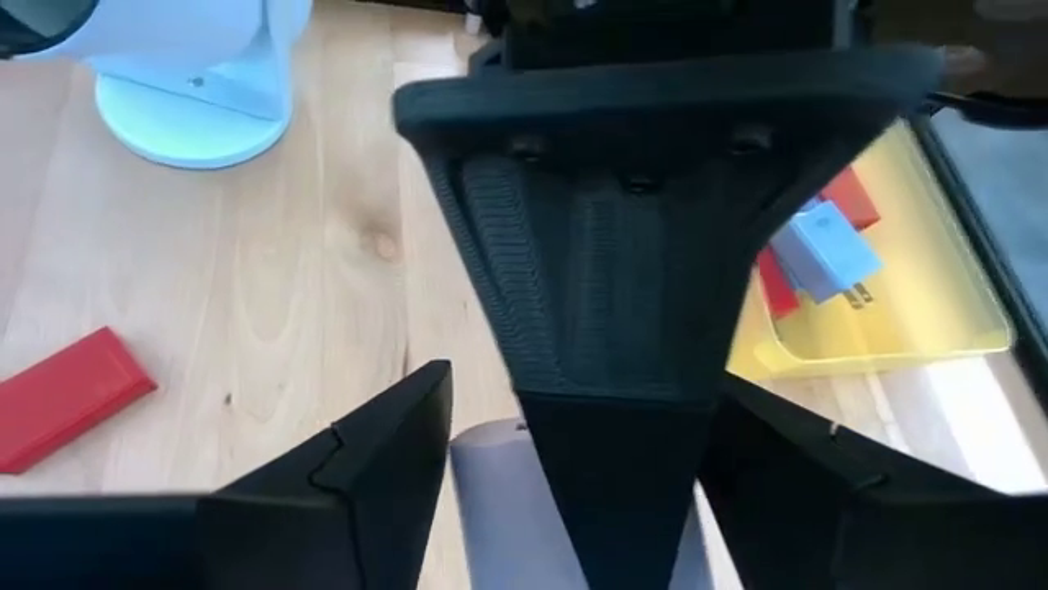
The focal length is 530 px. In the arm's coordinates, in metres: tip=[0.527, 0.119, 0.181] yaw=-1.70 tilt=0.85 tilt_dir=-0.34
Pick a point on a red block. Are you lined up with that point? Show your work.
Red block: at (82, 385)
Spot straight below the gripper: (573, 382)
Error right in the image ≈ -0.173 m
Error up in the image ≈ 0.035 m
Image right, in the arm's axes = (cos(yaw), sin(yaw)) = (cos(-1.70), sin(-1.70)) = (-0.129, -0.992)
Image up, in the arm's axes = (-sin(yaw), cos(yaw)) = (0.992, -0.129)
Move = error right · image right + error up · image up = -0.173 · (-0.129, -0.992) + 0.035 · (0.992, -0.129) = (0.057, 0.167) m
Goal = tip + move = (0.527, 0.119) + (0.057, 0.167) = (0.584, 0.286) m
Length of the move = √(0.057² + 0.167²) = 0.176 m
Lined up (within 0.02 m)? 0.176 ≥ 0.02, so no
